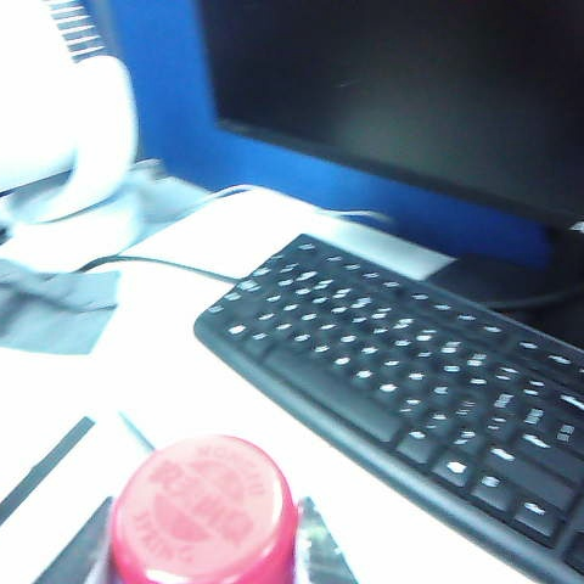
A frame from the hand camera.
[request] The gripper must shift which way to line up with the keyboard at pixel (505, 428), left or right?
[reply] right
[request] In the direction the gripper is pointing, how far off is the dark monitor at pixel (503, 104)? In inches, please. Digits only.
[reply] 10
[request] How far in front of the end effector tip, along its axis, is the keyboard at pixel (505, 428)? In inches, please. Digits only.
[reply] 7
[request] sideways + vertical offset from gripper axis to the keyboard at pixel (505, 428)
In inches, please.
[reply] 6 right / 7 down
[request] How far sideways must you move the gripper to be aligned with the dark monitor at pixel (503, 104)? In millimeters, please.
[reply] 134 right
